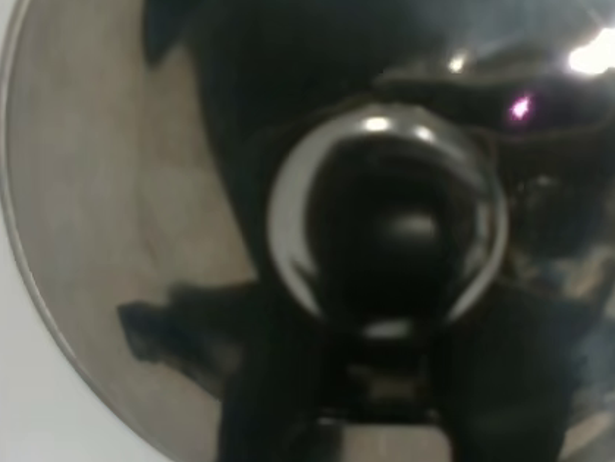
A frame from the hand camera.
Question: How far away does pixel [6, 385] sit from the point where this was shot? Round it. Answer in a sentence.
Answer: The depth of pixel [6, 385] is 16 in.

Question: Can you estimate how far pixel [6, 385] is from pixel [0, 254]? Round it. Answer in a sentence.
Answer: Taking depth into account, pixel [0, 254] and pixel [6, 385] are 2 in apart.

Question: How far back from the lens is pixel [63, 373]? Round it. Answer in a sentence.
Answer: Measured from the camera, pixel [63, 373] is 16 in away.

